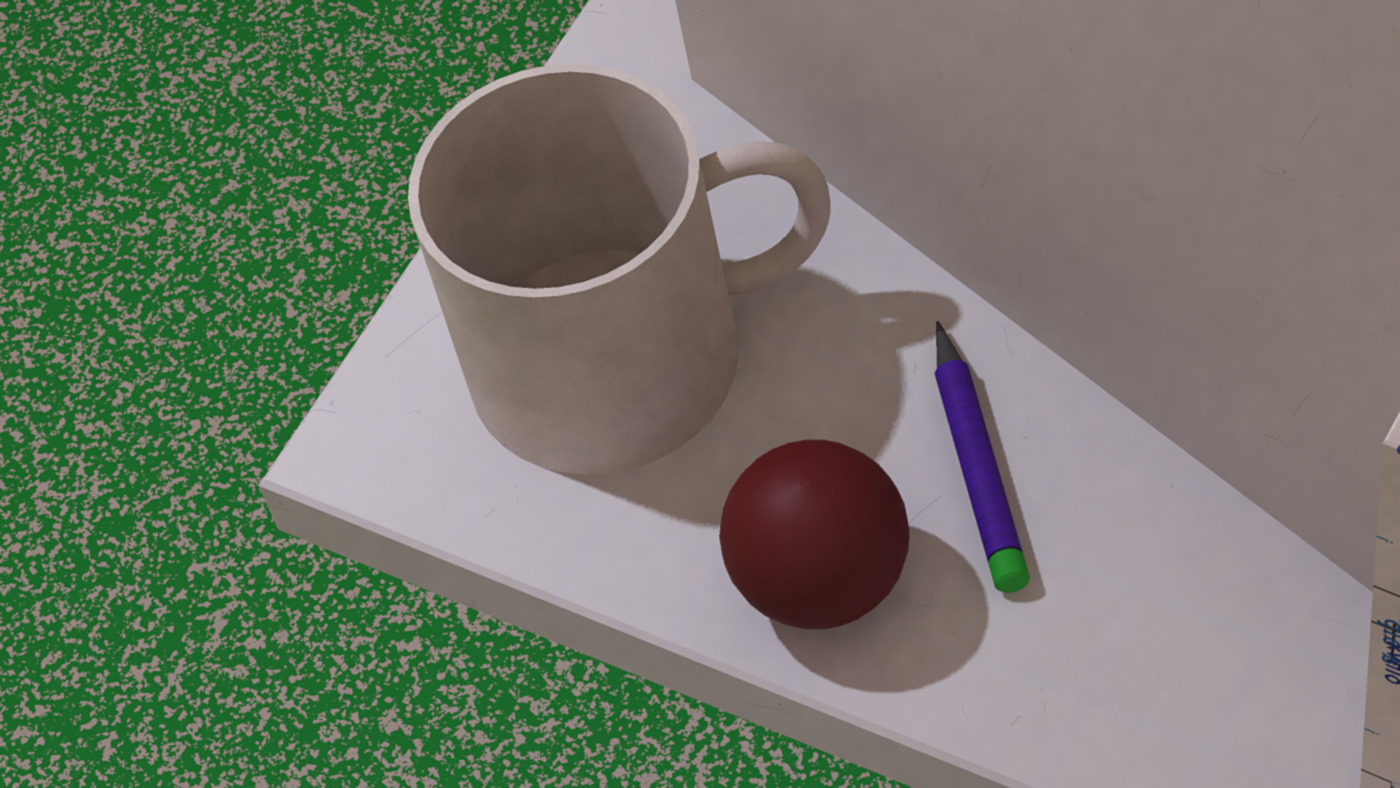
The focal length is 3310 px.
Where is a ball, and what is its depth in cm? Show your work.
Pixel: (814, 534)
Edge pixels: (724, 504), (903, 564)
Apparent size = √((903 − 724)² + (564 − 504)²) = 189 px
Physical size ≈ 5.4 cm
Depth = focal length × physical size ÷ apparent size = 3310 × 5.4 ÷ 189 = 94.6 cm
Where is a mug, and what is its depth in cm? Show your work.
Pixel: (579, 215)
Edge pixels: (416, 157), (737, 351)
Apparent size = √((737 − 416)² + (351 − 157)²) = 375 px
Physical size ≈ 12.0 cm
Depth = focal length × physical size ÷ apparent size = 3310 × 12.0 ÷ 375 = 105.9 cm
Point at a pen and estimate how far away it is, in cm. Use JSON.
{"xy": [979, 468], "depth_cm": 99.2}
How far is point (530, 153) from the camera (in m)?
1.021
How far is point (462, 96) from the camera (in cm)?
202.7
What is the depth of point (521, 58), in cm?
203.8
